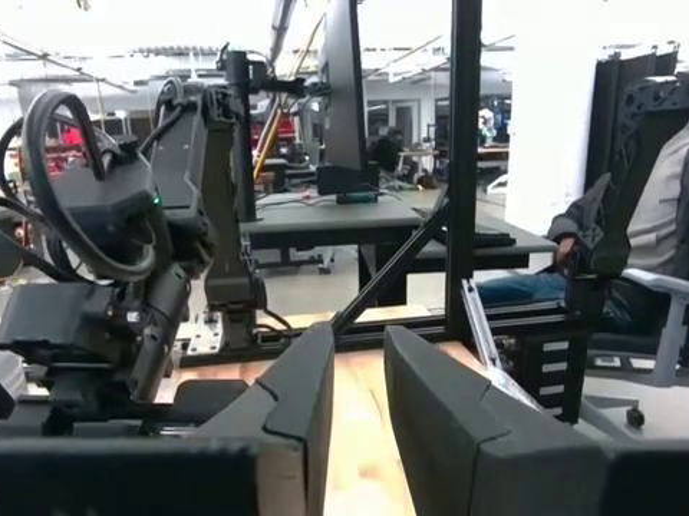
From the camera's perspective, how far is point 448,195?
0.721 metres

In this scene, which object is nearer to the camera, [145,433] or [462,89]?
[145,433]

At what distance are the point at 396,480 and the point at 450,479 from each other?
44.7 cm

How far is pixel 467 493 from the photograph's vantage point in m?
0.063

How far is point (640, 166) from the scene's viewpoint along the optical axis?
73.7cm

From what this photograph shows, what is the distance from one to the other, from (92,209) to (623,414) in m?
2.111

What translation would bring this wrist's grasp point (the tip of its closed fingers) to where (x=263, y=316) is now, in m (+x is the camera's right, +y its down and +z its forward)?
(-0.162, 0.093, 0.787)

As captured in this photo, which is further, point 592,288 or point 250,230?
point 250,230

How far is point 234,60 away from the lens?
102.4 centimetres

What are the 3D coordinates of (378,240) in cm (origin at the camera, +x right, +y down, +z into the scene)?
(7.5, -4.1, 108.8)

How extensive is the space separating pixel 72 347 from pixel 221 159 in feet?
1.318

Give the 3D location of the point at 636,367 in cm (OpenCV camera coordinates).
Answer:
(94.4, 35.7, 155.5)

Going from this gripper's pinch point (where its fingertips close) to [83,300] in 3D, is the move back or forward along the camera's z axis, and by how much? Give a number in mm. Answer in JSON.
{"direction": "forward", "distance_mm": 115}

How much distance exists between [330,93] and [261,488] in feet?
4.124

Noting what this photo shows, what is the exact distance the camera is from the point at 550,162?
13.769 feet

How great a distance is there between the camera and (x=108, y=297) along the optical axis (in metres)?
0.226

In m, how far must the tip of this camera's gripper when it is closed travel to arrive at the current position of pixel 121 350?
0.189

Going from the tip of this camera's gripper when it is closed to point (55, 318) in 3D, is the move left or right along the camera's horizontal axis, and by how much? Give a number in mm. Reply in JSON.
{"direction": "left", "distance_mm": 146}

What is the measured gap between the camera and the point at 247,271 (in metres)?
0.687

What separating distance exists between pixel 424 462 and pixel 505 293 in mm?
1531

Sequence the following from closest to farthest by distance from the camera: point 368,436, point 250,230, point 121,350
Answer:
point 121,350 → point 368,436 → point 250,230

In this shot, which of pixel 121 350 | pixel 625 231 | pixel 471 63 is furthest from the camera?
pixel 625 231

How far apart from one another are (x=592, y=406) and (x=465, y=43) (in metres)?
1.632

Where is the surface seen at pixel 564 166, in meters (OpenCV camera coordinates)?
(1.903, -0.791, 4.152)

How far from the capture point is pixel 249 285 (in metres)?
0.692

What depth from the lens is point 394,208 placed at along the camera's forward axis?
4.028 ft

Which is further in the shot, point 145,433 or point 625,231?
point 625,231
